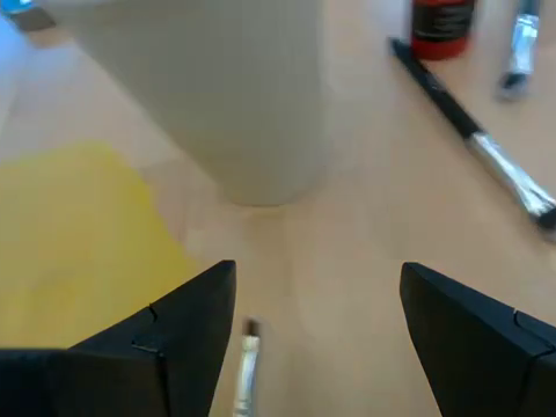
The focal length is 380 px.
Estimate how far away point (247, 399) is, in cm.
13.2
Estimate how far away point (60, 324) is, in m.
0.166
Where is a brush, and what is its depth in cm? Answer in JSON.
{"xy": [548, 216], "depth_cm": 13.5}
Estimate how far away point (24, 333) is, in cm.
16.9
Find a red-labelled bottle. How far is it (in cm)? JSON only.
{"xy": [443, 16], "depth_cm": 17.4}
